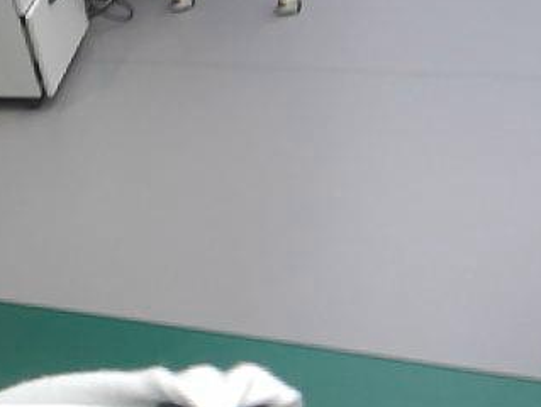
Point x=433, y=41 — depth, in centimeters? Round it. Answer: 252 centimeters
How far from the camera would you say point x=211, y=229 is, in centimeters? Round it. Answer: 198 centimeters
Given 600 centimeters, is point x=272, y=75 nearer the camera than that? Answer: yes
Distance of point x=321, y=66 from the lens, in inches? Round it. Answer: 97 inches
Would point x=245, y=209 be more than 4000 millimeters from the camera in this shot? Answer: no
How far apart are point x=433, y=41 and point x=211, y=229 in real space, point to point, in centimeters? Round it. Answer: 97 centimeters
